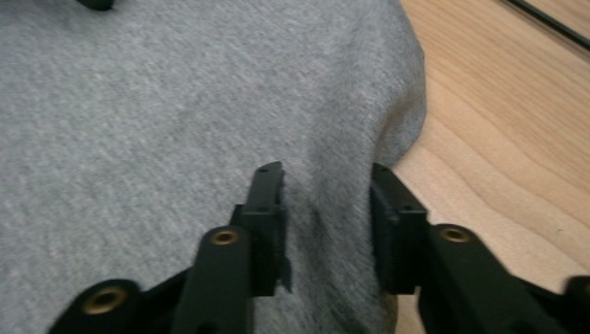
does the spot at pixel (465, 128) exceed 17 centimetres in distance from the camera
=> No.
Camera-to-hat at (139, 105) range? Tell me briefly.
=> It's about 11.3 centimetres away.
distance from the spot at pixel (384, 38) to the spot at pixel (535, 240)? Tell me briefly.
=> 8.5 centimetres
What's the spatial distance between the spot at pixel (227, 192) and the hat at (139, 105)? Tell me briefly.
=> My estimate is 5.2 centimetres.
